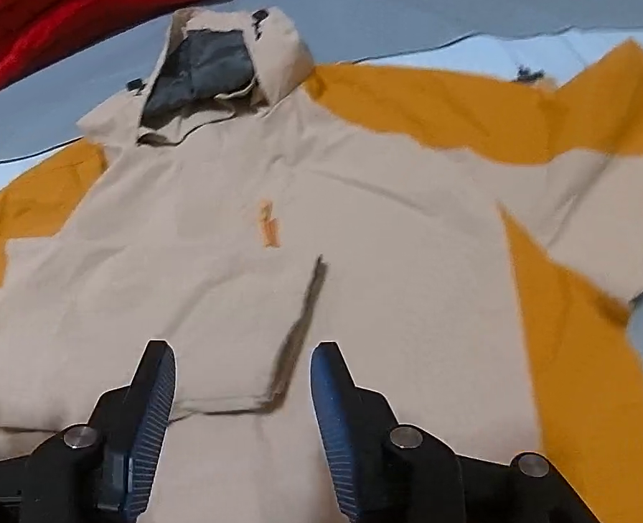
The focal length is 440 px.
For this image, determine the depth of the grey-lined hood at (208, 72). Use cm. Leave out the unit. 38.9
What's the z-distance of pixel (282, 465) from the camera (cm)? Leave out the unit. 24.2
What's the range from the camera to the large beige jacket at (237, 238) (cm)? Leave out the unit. 33.4
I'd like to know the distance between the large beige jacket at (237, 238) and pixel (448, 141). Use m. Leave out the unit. 0.189
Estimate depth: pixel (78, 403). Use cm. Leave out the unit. 26.9
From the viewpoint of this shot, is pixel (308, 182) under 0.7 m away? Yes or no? Yes
